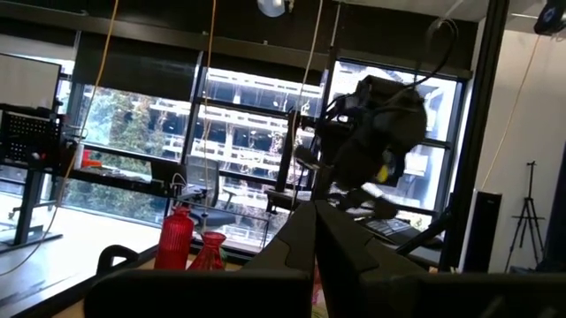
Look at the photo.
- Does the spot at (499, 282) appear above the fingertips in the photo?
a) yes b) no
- b
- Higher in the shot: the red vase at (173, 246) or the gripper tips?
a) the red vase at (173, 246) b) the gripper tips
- b
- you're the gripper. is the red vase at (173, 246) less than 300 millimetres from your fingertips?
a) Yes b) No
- b
